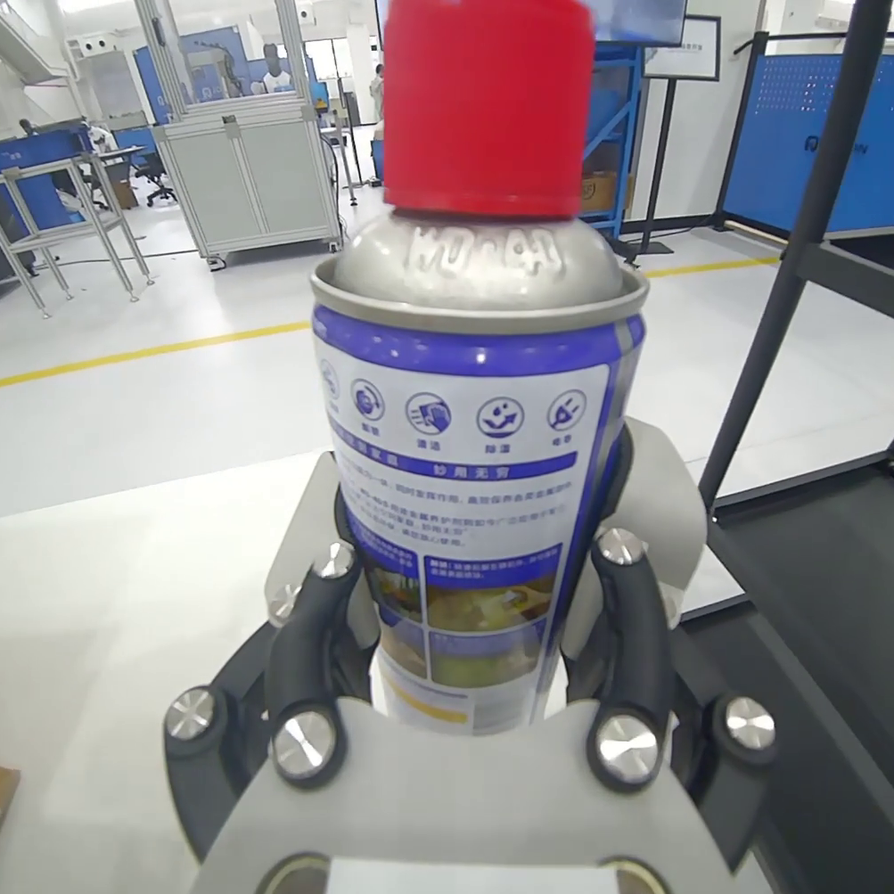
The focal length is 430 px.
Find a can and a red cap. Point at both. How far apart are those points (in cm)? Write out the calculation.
Can: pixel (476, 357), depth ≈ 6.0 cm
Red cap: pixel (484, 83), depth ≈ 5.3 cm
Difference in the image plane ≈ 3.5 cm
Depth difference = 6.0 - 5.3 = 0.7 cm
Total distance = sqrt(difference in the image plane^2 + depth difference^2) = sqrt(3.5^2 + 0.7^2) = 3.6 cm
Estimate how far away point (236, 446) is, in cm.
139.1
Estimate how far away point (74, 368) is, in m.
1.889
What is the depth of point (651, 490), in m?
0.089
